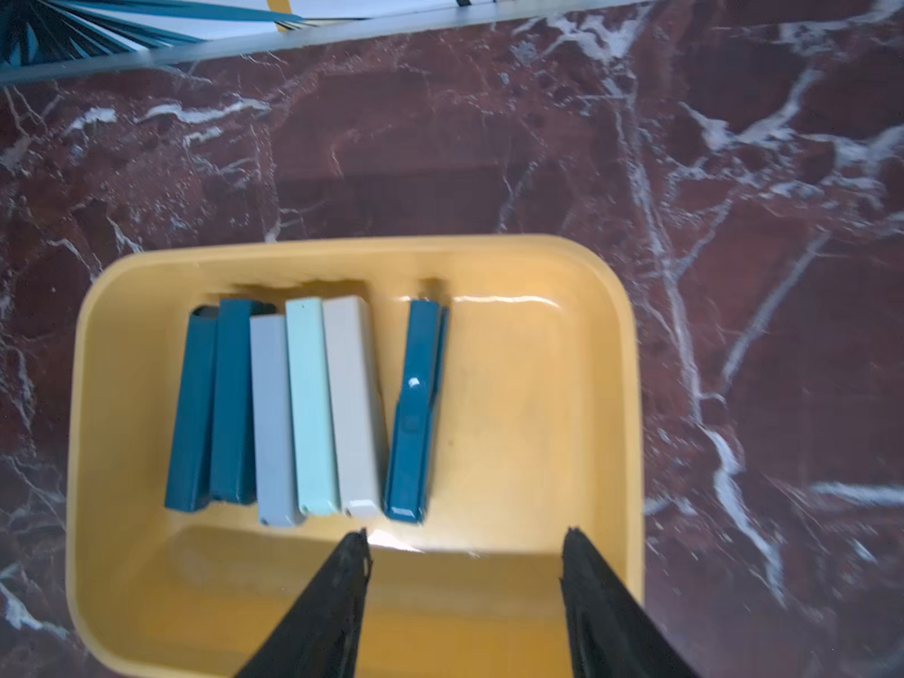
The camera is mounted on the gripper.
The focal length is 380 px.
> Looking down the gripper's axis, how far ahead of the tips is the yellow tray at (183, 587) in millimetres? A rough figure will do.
116
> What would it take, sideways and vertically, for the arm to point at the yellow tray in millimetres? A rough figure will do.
left: 215; down: 205
